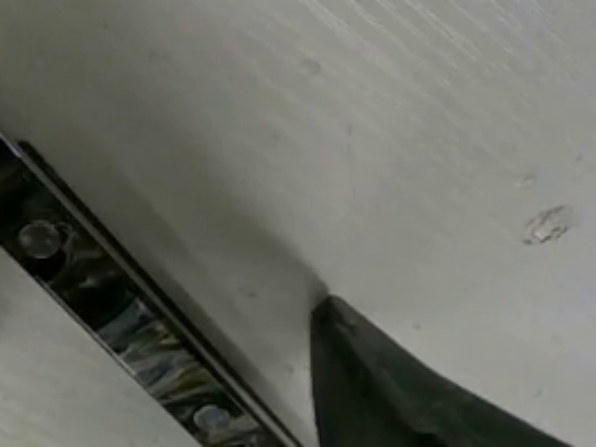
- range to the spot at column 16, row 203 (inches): 5.1
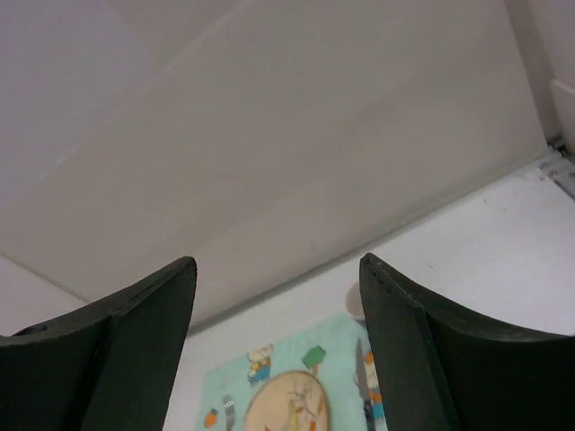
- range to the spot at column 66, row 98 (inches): 25.4
